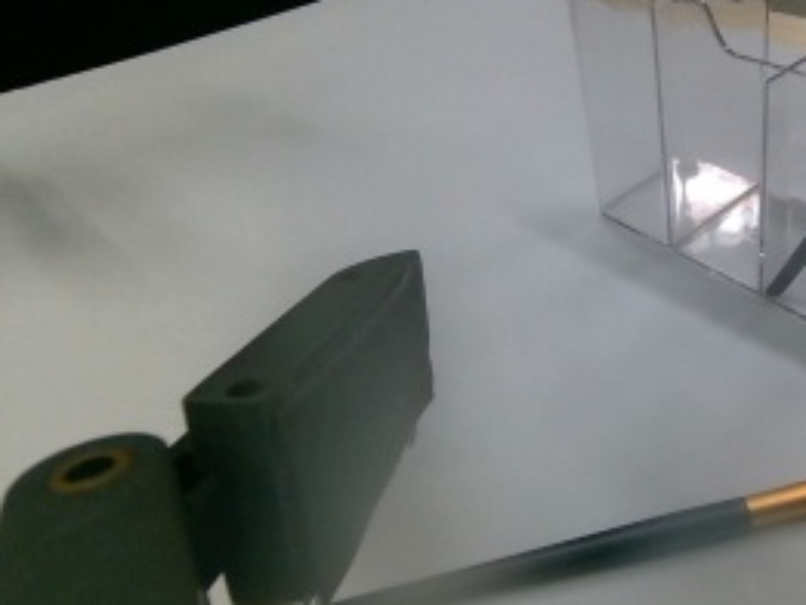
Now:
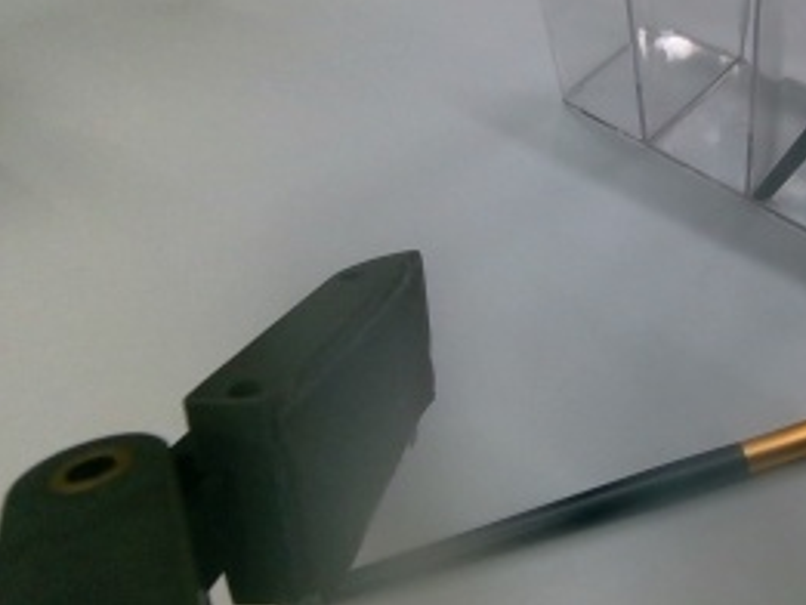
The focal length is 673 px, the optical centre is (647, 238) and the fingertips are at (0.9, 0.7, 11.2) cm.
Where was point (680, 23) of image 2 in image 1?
[708, 154]
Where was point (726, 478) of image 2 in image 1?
[730, 531]
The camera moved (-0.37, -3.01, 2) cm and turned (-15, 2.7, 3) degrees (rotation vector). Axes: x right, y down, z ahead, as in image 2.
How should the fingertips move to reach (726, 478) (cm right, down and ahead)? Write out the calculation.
Match in image 1: (730, 531)
Lens distortion: small
With the camera's turn undone = (730, 531) rotated by (15, -2.7, -3) degrees = (703, 335)
Parallax in y = 335 - 478 = -143 px
Pixels from centre = 335 - 238 = 97 px
Depth = (focal length · move down - pixels from centre · move ahead) / parallax = (673 · (-3.01) - 97 · 2) / (-143) = (-2025.73 - 194) / (-143) = -2219.73 / (-143) = 15.5 cm
Right of the camera = (x - centre x) · depth / focal length = (726 - 647) · 15.5 / 673 = 1.8 cm
Down from the camera = (y - centre y) · depth / focal length = (478 - 238) · 15.5 / 673 = 5.5 cm
From the fingertips = (right, down, depth) - fingertips = (1.8, 5.5, 15.5) - (0.9, 0.7, 11.2) = (0.9, 4.8, 4.3) cm
Would the fingertips close on that exact spot? no
